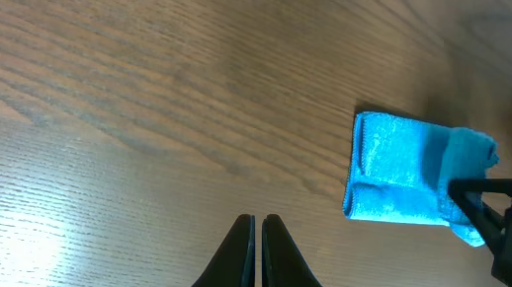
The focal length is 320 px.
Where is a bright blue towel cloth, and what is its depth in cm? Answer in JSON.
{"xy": [413, 155], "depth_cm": 35.2}
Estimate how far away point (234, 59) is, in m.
0.296
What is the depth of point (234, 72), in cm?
29.6
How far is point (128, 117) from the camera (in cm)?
26.9
